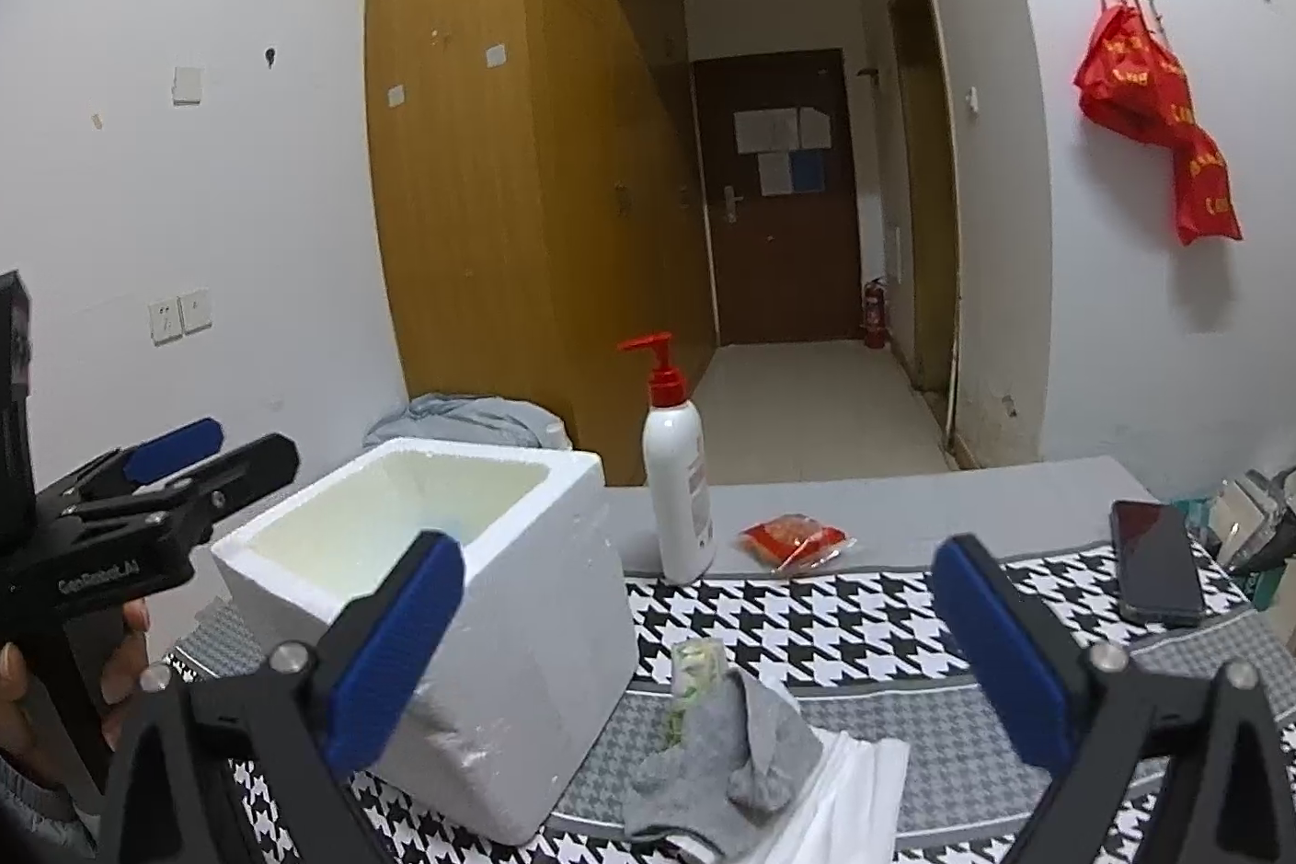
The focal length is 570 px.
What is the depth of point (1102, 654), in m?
0.062
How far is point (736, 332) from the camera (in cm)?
407.3
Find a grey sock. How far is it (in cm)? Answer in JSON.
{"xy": [733, 761], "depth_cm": 23.9}
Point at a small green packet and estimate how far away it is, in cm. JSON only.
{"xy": [696, 678], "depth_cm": 27.0}
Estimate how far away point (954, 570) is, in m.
0.098
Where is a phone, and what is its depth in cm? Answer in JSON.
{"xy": [1156, 563], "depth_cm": 32.2}
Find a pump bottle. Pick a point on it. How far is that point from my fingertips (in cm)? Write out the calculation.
Where the fingertips would meet: pixel (701, 529), depth ≈ 12.9 cm
Pump bottle: pixel (678, 476), depth ≈ 41.3 cm
Forward = object depth - fingertip depth = 41.3 - 12.9 = 28.4 cm
Right of the fingertips ≈ -1.5 cm
Down from the fingertips ≈ 3.9 cm
Distance = √(forward² + right² + down²) = √(28.4² + (-1.5)² + 3.9²) = 28.7 cm
